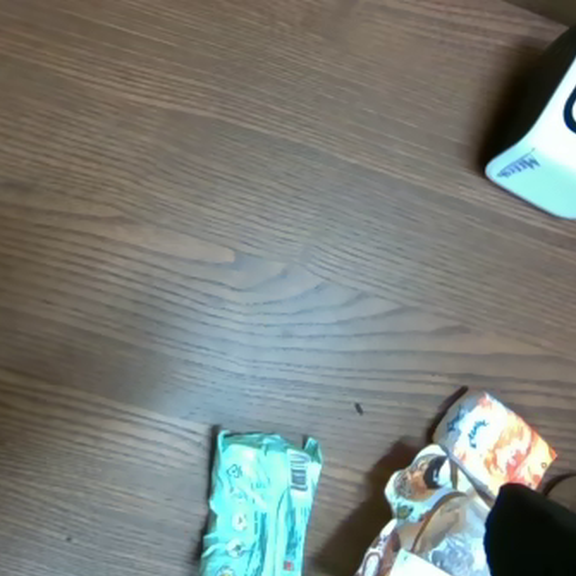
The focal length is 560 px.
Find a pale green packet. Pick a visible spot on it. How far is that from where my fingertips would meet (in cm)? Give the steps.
Where the fingertips would meet: at (208, 509), depth ≈ 9.5 cm
Pale green packet: at (267, 471), depth ≈ 36.8 cm
Ahead = object depth - fingertip depth = 36.8 - 9.5 = 27.3 cm
Right of the fingertips ≈ 3.6 cm
Down from the fingertips ≈ 7.2 cm
Total distance = √(ahead² + right² + down²) = √(27.3² + 3.6² + 7.2²) = 28.5 cm
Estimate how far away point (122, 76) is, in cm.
39.0
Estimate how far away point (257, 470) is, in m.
0.368
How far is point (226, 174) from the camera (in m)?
0.398
